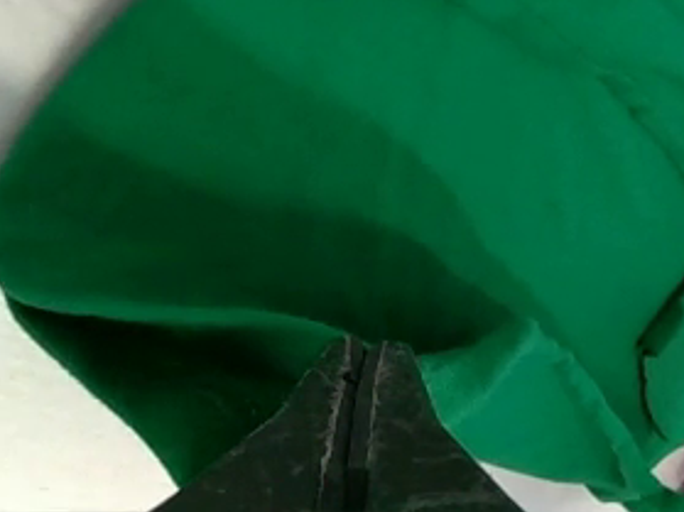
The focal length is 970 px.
range to the green t-shirt at x=496, y=96 (cm):
27.0
range to the surface at x=533, y=79 (cm):
27.6
the surface at x=6, y=371 z-depth (cm):
21.1
distance camera to the surface at x=138, y=18 (cm):
17.8
depth at the surface at x=212, y=221 (cm):
22.1
